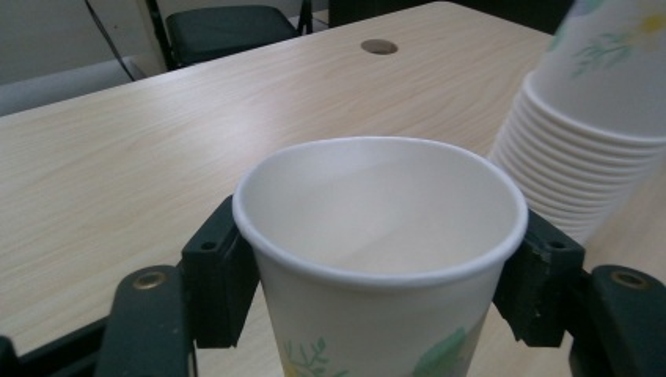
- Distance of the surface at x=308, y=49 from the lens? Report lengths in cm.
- Roughly 42.9 cm
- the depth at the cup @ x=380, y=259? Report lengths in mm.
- Roughly 112 mm
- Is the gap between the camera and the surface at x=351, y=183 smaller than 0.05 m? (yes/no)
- No
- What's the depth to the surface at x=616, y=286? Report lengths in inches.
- Roughly 2.4 in
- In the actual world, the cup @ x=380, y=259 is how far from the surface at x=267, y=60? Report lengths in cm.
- Roughly 35.2 cm
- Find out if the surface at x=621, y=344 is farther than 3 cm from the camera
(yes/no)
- Yes
